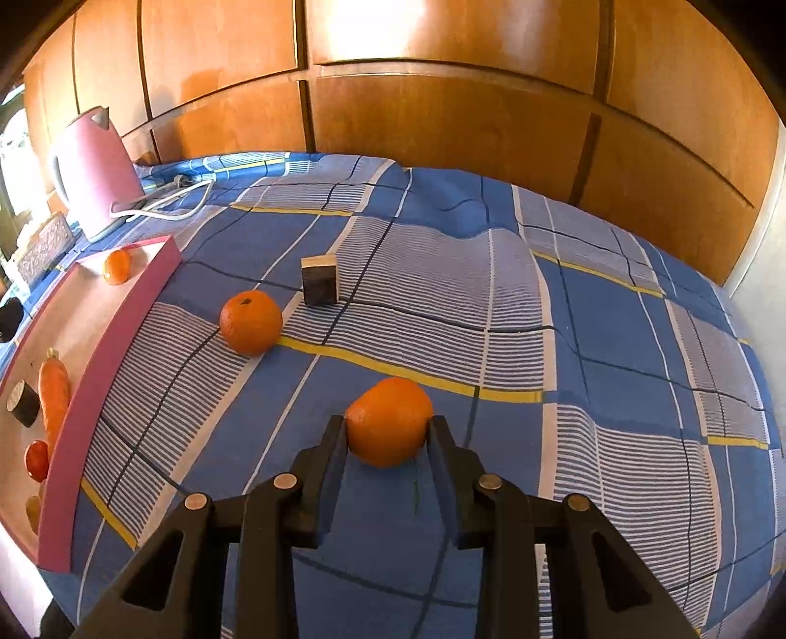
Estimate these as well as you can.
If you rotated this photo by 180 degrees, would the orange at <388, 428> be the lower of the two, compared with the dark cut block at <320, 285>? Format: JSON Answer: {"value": "no"}
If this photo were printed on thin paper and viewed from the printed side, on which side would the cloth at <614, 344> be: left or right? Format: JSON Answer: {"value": "right"}
